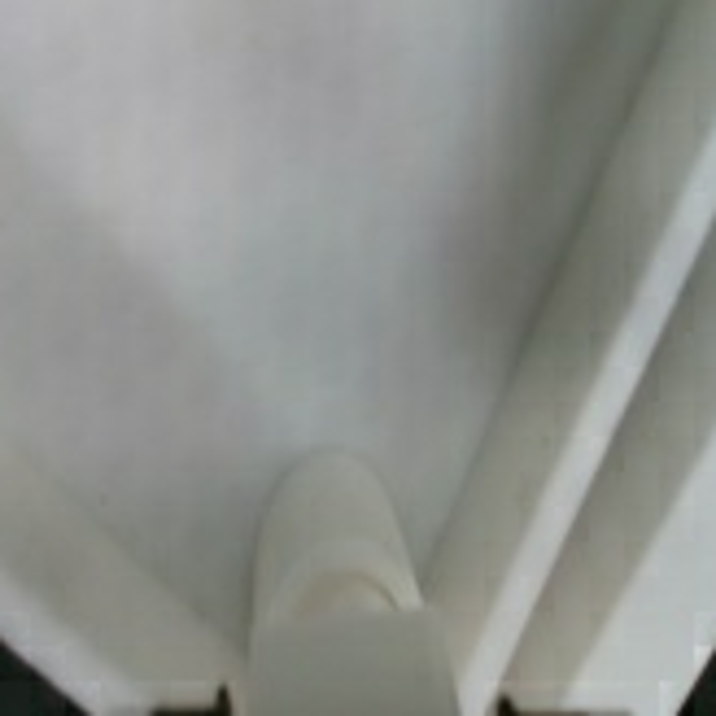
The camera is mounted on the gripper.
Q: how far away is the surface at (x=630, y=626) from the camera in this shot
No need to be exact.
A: Depth: 14 cm.
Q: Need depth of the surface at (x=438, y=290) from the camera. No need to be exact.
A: The camera is 15 cm from the surface at (x=438, y=290).
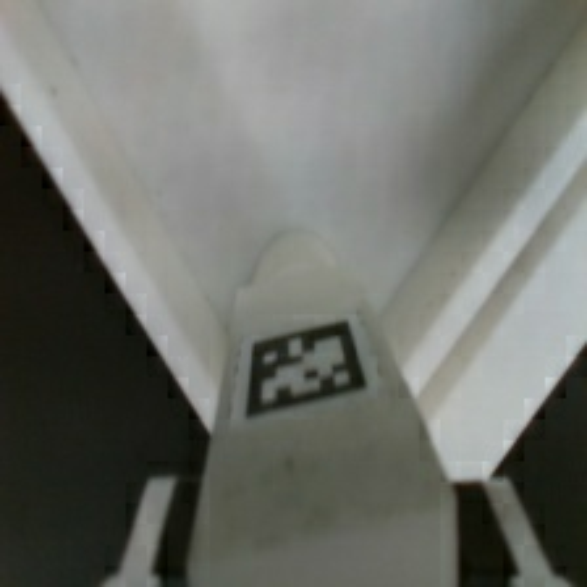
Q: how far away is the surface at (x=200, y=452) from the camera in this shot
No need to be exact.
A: Depth: 15 cm.
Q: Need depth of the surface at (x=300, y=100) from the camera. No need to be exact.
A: The camera is 13 cm from the surface at (x=300, y=100).
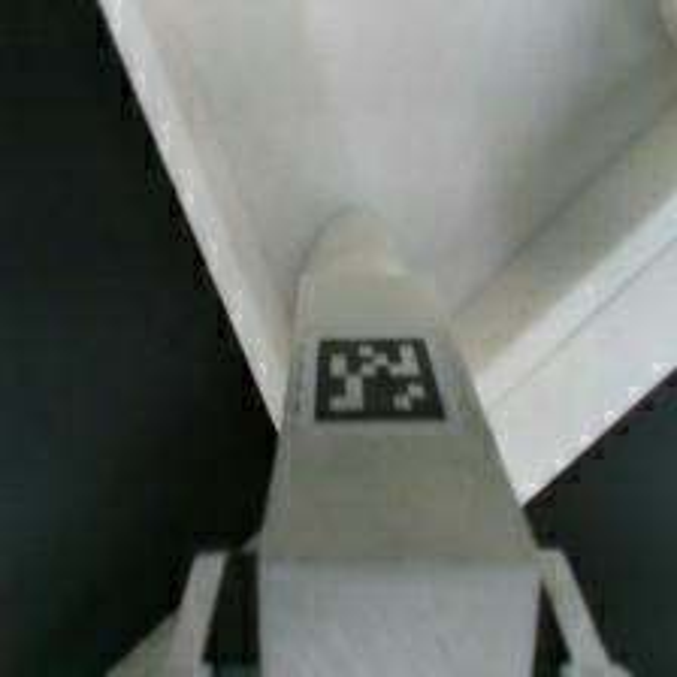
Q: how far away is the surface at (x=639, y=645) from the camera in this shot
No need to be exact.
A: Depth: 19 cm.
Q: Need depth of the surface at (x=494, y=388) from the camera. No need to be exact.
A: The camera is 13 cm from the surface at (x=494, y=388).
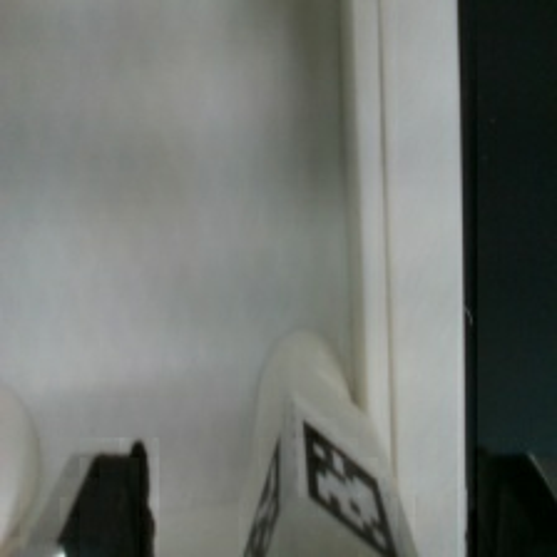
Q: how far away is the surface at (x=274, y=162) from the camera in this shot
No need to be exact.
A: Depth: 13 cm.
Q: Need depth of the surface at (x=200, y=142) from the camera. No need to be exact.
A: The camera is 13 cm from the surface at (x=200, y=142).
